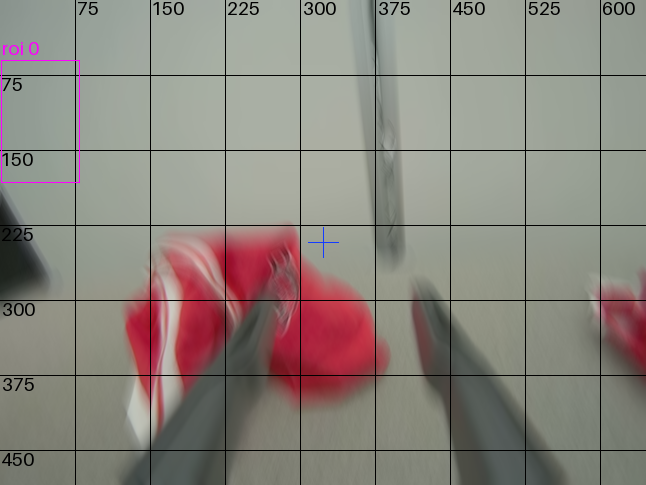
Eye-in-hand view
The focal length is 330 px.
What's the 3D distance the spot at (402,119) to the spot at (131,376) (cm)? 59.1 cm
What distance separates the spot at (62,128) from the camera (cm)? 79.4 cm
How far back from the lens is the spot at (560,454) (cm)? 17.1 cm
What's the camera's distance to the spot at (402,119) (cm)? 64.3 cm
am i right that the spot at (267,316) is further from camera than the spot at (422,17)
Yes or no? no
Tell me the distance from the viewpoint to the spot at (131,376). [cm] 29.5 cm
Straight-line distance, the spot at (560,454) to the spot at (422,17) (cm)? 64.2 cm
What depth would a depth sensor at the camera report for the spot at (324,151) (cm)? 69.0 cm
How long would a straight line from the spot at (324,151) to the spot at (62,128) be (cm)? 61.5 cm
